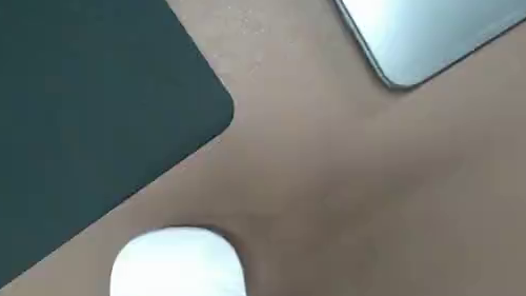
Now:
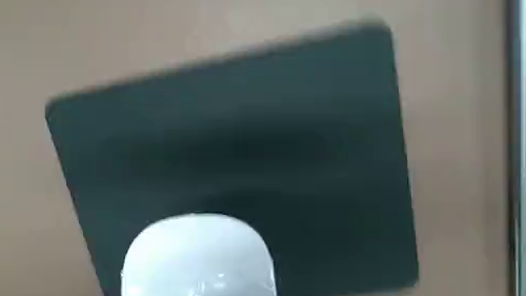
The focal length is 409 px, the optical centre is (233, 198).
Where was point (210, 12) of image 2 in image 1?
out of view
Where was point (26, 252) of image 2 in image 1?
out of view
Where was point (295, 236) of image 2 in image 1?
[39, 115]
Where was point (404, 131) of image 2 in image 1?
out of view
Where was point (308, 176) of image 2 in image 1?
[11, 22]
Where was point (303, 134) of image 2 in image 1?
out of view
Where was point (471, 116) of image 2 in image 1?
out of view
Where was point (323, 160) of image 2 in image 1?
out of view
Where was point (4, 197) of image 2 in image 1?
out of view
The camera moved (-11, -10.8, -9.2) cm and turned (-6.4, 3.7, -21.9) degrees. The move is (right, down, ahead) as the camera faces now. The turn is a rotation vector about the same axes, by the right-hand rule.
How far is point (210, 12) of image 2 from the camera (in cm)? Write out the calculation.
Same point in image 1: out of view, so can't triangulate
Estimated depth ≈ 22.6 cm
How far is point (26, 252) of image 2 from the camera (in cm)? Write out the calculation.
Same point in image 1: out of view, so can't triangulate
Estimated depth ≈ 27.7 cm
